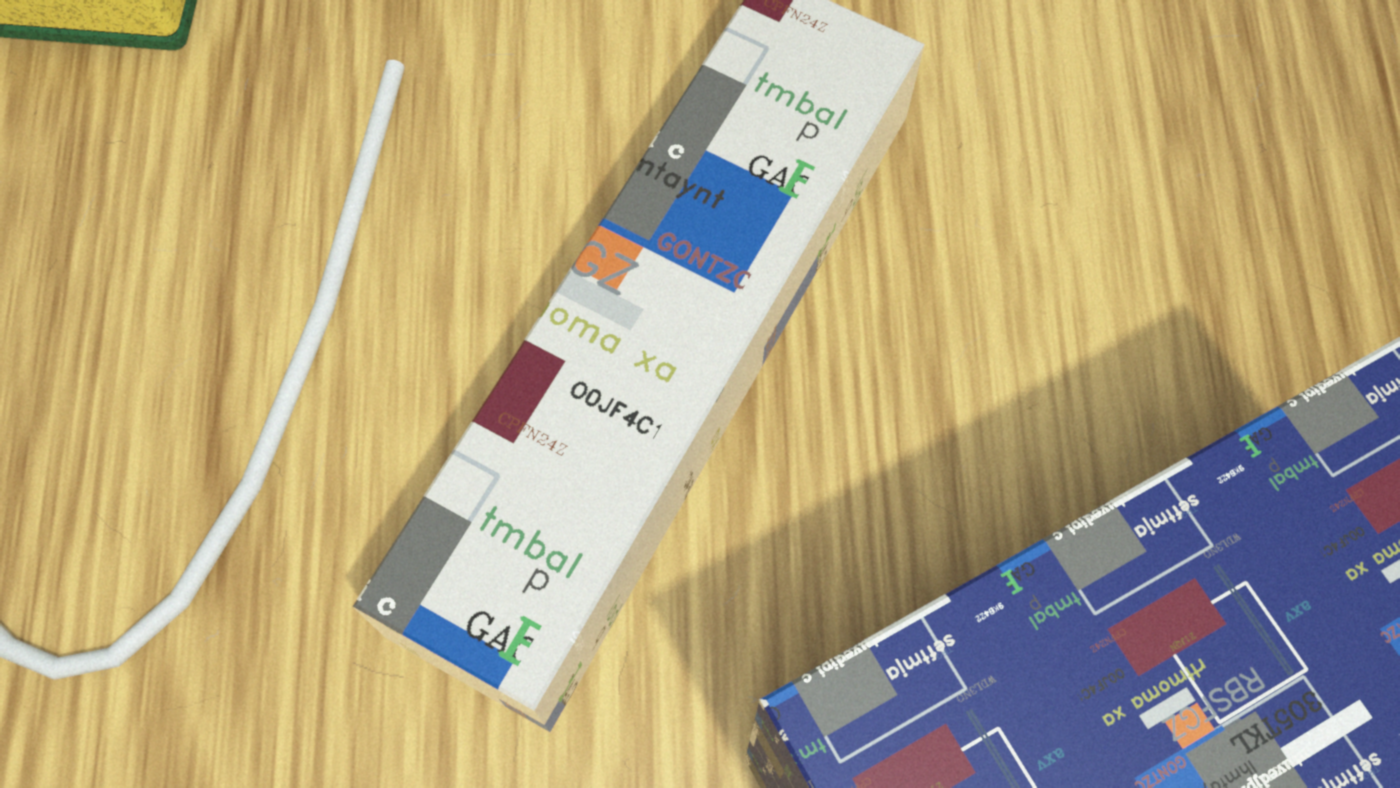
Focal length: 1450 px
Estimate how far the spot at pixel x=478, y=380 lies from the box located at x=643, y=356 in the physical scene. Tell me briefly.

That's roughly 5.6cm.

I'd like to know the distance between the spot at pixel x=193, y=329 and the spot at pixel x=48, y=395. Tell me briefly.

My estimate is 3.8cm.

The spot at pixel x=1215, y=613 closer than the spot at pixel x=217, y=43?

Yes

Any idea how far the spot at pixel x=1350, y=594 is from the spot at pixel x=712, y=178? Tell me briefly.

They're about 16.6cm apart.

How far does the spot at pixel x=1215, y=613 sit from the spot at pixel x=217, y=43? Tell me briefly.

approx 29.8cm

